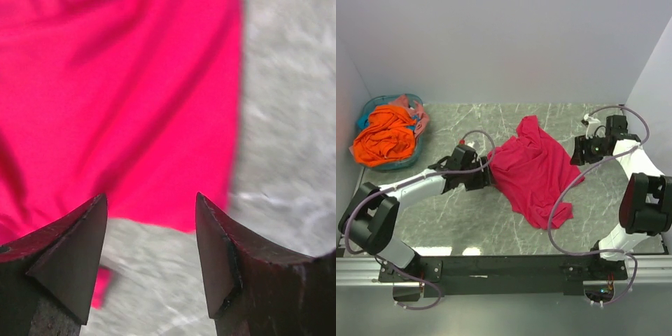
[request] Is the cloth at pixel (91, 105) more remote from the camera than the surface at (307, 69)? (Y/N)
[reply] Y
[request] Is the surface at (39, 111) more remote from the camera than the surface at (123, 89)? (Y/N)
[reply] Y
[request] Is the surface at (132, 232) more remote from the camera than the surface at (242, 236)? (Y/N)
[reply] Y
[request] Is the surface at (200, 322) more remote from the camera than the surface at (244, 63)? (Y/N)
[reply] Y
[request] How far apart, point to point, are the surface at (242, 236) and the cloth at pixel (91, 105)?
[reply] 189 millimetres
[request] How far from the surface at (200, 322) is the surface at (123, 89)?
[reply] 228 millimetres
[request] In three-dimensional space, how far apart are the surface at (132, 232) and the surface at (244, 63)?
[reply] 176 millimetres
